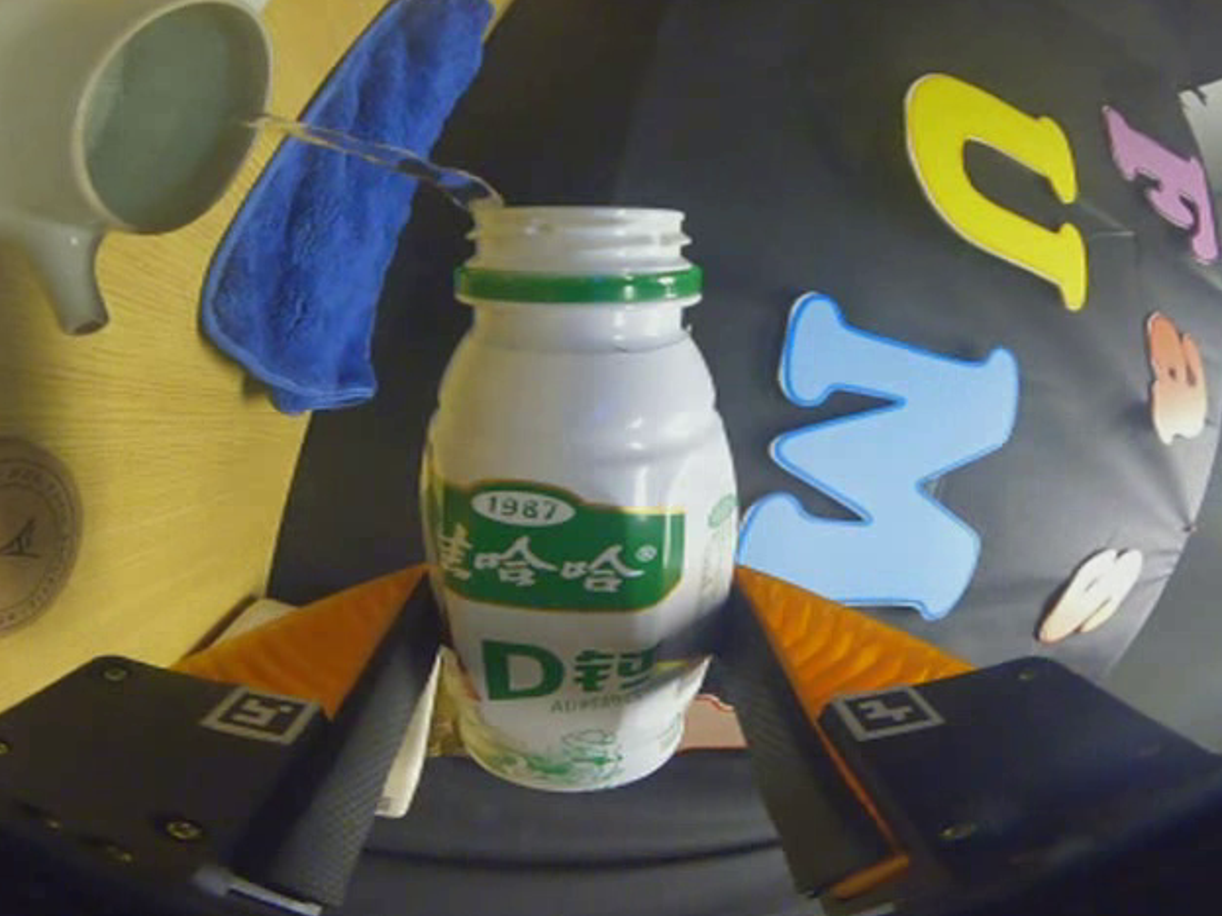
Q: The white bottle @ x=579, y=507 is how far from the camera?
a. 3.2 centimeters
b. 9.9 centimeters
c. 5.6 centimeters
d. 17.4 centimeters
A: b. 9.9 centimeters
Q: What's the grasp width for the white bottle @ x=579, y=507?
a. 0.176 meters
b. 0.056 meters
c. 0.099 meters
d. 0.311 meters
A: b. 0.056 meters
